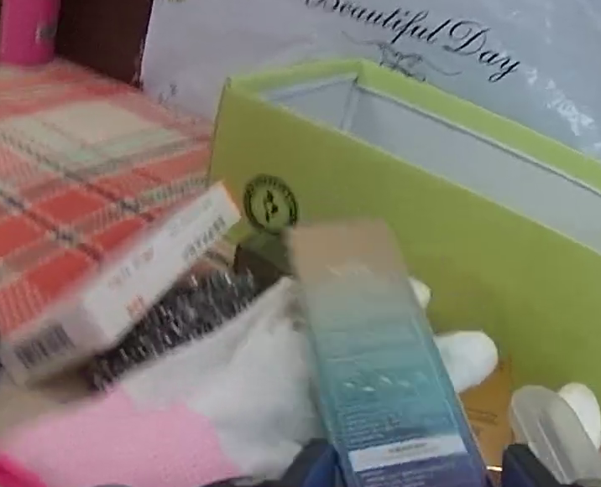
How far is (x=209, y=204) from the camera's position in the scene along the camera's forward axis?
27.5 centimetres

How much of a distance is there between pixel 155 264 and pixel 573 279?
0.173m

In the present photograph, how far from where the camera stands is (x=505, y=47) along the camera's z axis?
0.402 m

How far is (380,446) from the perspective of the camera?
13.5cm

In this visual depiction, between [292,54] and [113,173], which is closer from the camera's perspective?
[113,173]

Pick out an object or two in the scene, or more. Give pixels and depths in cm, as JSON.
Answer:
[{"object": "slim carton", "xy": [406, 415], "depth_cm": 14.0}, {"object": "open box", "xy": [499, 297], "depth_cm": 27.4}]

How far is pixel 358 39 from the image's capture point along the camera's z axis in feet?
1.493

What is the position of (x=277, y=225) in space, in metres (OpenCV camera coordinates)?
(-0.012, -0.009, 0.332)

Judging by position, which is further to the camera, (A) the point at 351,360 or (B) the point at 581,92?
(B) the point at 581,92

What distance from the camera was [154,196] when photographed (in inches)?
14.92

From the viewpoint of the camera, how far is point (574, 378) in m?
0.266

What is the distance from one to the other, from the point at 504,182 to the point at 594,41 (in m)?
0.117

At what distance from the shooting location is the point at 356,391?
0.485ft

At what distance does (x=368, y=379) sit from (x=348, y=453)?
2.1 centimetres

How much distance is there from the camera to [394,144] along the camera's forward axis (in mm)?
446

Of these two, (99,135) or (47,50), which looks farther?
(47,50)

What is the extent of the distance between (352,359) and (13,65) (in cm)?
54.7

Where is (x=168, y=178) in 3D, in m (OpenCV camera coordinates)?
(-0.087, -0.043, 0.403)
